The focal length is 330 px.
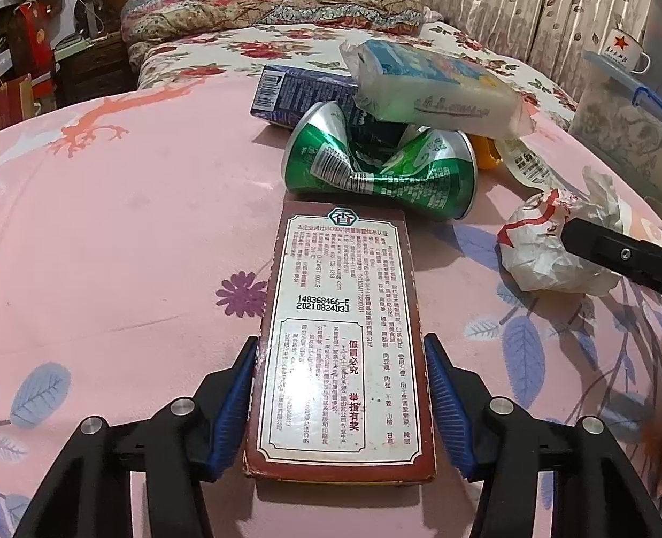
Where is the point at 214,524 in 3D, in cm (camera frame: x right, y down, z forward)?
(-4.2, 9.0, 8.5)

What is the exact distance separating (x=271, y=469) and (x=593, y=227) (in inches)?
6.67

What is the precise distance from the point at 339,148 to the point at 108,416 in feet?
0.523

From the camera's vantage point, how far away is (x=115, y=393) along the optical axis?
0.357ft

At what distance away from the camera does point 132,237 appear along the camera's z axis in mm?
165

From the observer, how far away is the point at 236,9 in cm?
97.2

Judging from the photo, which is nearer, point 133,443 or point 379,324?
point 133,443

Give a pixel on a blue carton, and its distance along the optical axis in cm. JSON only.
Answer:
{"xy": [293, 90], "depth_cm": 21.7}

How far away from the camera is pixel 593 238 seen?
0.120 m

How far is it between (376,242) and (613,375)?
0.173 m

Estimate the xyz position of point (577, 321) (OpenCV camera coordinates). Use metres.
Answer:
(0.155, 0.034, 0.164)

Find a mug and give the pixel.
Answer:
[620,50]

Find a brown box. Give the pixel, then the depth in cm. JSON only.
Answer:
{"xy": [341, 333], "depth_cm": 11.4}

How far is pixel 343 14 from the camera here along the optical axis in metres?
1.133

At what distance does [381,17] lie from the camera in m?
1.155

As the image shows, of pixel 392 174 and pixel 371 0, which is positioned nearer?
pixel 392 174

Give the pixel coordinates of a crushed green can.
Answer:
[378, 162]

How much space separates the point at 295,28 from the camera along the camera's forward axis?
1035 millimetres

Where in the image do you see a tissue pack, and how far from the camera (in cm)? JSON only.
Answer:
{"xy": [432, 86], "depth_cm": 15.4}

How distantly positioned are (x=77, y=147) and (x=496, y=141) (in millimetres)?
384

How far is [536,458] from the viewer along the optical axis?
0.177 feet

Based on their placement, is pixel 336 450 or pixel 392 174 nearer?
pixel 336 450

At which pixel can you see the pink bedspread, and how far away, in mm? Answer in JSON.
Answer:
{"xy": [111, 253], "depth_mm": 155}
